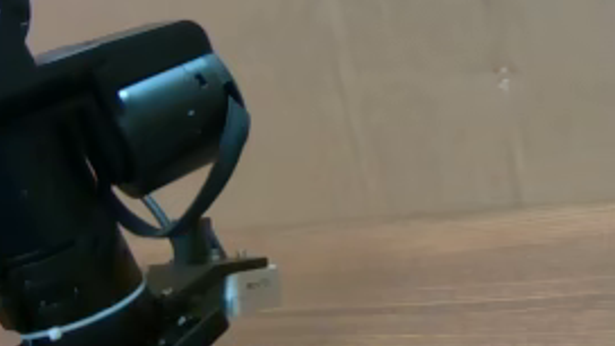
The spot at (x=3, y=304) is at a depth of 327 mm.
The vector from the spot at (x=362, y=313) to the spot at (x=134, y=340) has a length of 230 mm.
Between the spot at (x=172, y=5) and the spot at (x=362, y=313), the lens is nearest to the spot at (x=362, y=313).
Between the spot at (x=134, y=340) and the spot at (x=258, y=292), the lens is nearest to the spot at (x=134, y=340).
